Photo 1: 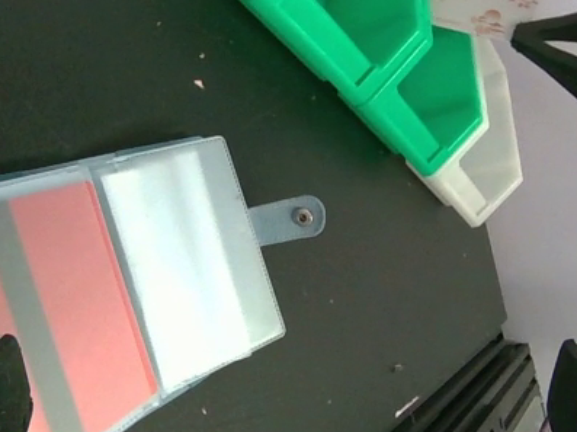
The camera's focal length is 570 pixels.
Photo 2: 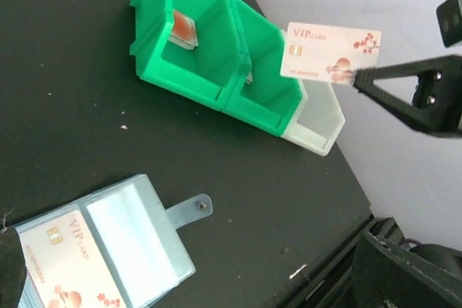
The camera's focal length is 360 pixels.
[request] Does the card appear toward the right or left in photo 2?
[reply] Right.
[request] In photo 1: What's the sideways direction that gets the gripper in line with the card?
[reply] Right.
